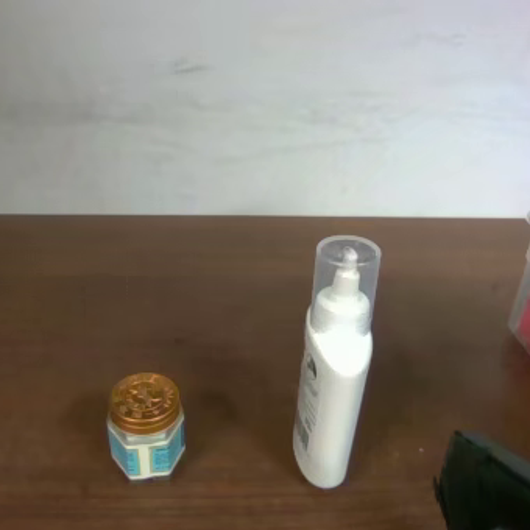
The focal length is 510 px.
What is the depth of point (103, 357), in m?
0.393
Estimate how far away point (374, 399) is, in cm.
34.8
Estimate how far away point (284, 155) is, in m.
0.592
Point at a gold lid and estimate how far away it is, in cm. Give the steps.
Pixel: (145, 406)
Opposite edges: (111, 403), (180, 403)
Apparent size = 180 − 111 = 69 px
Real size ≈ 3.8 cm
Distance = focal length × real size ÷ apparent size = 510 × 3.8 ÷ 69 = 28.1 cm
